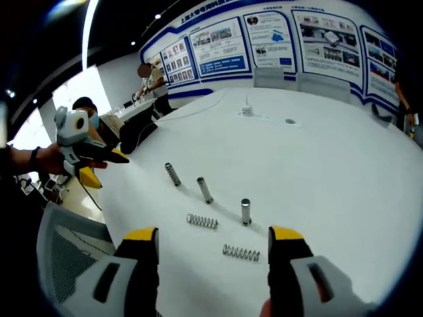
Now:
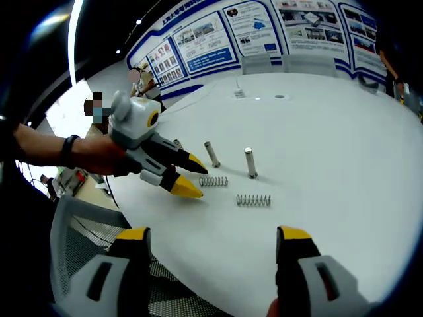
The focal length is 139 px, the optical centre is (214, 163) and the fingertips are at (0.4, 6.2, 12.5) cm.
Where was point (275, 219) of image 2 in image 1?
[262, 271]
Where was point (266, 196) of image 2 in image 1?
[254, 251]
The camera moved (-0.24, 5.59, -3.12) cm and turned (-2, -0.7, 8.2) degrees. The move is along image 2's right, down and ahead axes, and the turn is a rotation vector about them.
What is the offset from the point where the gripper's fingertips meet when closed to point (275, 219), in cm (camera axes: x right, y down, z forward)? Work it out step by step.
In image 1: (262, 271)
Lens distortion: too large to triangulate
Depth ≈ 16.6 cm
Right of the camera ≈ 8.3 cm
Down from the camera ≈ 7.6 cm
From the fingertips = (right, down, depth) - fingertips = (8.3, 7.6, 16.6) - (0.4, 6.2, 12.5) = (7.9, 1.4, 4.1) cm
Would closing now pinch that exact spot? no
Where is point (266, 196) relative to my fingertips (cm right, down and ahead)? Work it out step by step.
In image 1: (254, 251)
Lens distortion: too large to triangulate
Depth ≈ 18.8 cm
Right of the camera ≈ 7.5 cm
Down from the camera ≈ 4.7 cm
From the fingertips = (right, down, depth) - fingertips = (7.5, 4.7, 18.8) - (0.4, 6.2, 12.5) = (7.1, -1.5, 6.3) cm
Would closing now pinch that exact spot? no
